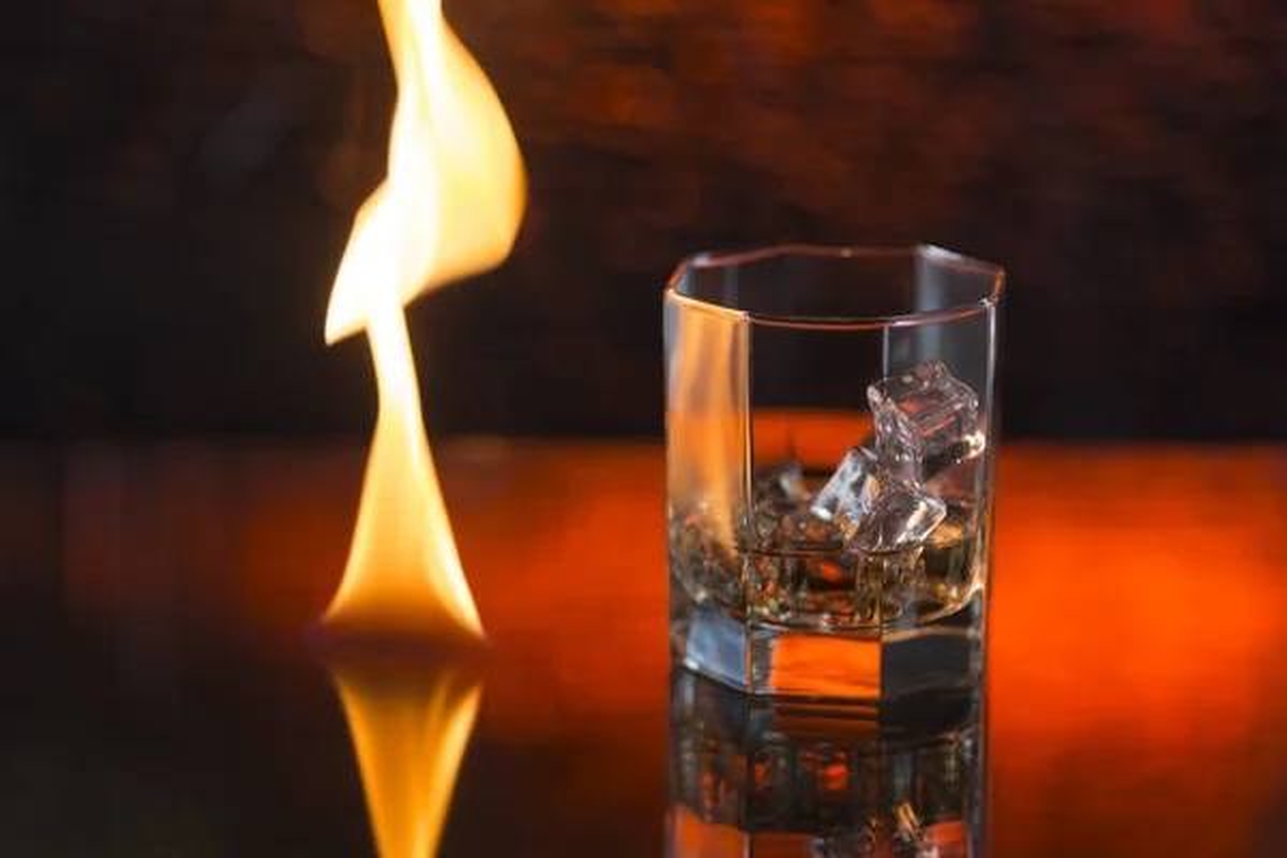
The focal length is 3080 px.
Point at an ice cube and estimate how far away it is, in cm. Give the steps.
Position in the image: (923, 421)
Edges: (912, 483), (936, 361)
Apparent span = sqrt((936 - 912)**2 + (483 - 361)**2) = 124 px
Actual span ~ 2.8 cm
Depth = focal length * actual span / apparent span = 3080 * 2.8 / 124 = 69.5 cm
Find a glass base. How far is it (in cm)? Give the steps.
Position in the image: (829, 655)
Edges: (672, 646), (981, 661)
Apparent span = sqrt((981 - 672)**2 + (661 - 646)**2) = 309 px
Actual span ~ 7.1 cm
Depth = focal length * actual span / apparent span = 3080 * 7.1 / 309 = 70.8 cm
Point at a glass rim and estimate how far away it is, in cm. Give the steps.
Position in the image: (841, 256)
Edges: (666, 286), (1004, 286)
Apparent span = 1004 - 666 = 338 px
Actual span ~ 8.3 cm
Depth = focal length * actual span / apparent span = 3080 * 8.3 / 338 = 75.6 cm
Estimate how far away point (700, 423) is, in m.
0.712
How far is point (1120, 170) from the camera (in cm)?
94.1
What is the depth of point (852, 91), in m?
0.930
